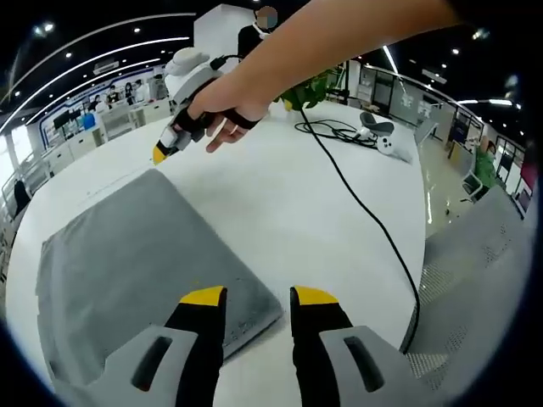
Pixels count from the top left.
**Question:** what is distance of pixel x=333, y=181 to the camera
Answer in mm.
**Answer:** 322

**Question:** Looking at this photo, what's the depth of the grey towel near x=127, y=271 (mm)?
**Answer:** 163

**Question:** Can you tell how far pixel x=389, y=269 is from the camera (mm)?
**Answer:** 178

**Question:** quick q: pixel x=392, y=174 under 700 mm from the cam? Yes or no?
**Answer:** yes

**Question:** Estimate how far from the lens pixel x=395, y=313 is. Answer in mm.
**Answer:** 133

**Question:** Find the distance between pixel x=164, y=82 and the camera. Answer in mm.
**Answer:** 2293

